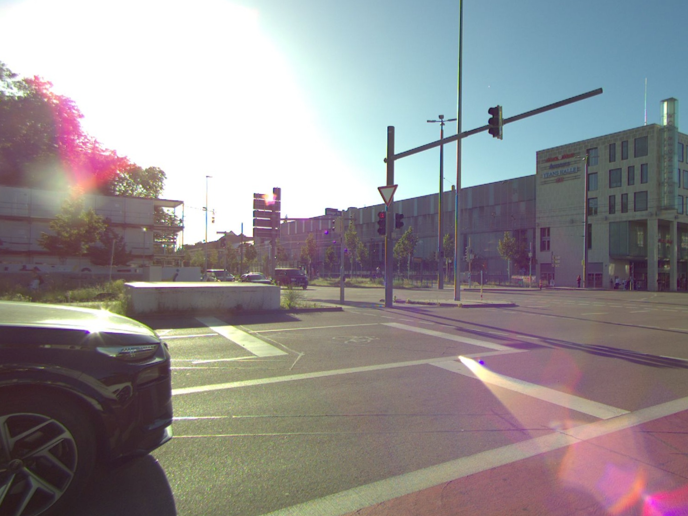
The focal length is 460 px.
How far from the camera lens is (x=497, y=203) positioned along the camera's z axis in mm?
78841

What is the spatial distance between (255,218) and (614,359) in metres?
28.4

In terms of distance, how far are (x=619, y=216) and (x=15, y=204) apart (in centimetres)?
6955

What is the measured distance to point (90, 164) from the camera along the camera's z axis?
51.0 metres

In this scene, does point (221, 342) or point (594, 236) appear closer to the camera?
point (221, 342)

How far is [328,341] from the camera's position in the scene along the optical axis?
835 cm

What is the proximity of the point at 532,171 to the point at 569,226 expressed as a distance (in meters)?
11.3

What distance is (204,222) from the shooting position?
43792 mm

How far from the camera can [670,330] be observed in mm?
10464

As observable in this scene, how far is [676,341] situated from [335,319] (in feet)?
24.2

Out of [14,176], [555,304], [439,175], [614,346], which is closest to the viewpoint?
[614,346]

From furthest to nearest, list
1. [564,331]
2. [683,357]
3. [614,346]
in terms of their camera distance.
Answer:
[564,331] > [614,346] > [683,357]

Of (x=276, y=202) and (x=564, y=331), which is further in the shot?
(x=276, y=202)

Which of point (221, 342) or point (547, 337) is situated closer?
point (221, 342)

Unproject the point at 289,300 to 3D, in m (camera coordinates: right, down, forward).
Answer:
(-1.63, 1.23, 14.00)

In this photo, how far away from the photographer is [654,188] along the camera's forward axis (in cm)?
5875

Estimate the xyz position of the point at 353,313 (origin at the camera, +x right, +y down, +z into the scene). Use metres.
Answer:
(0.26, 1.48, 12.70)

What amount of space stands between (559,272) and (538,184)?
13879mm

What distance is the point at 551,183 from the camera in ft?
230

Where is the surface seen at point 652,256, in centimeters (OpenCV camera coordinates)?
(4046, -14, 5819)

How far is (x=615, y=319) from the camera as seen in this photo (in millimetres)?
12684

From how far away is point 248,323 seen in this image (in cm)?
1052

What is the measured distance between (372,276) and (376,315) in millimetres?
38518
